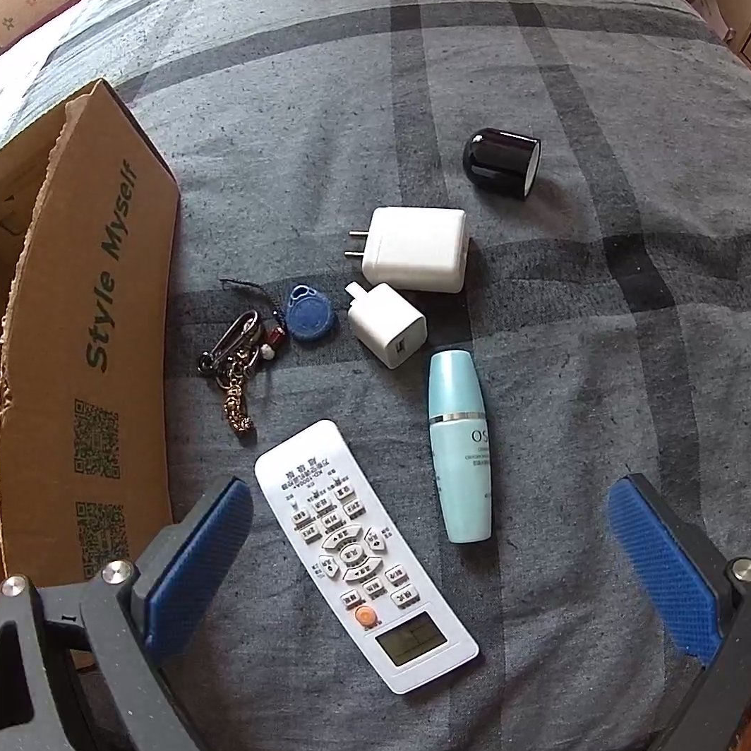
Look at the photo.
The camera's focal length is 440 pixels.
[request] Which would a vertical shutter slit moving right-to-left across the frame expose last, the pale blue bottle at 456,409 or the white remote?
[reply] The white remote.
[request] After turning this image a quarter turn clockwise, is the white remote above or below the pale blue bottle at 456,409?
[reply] Above.
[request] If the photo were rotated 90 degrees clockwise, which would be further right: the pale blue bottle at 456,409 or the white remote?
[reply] The pale blue bottle.
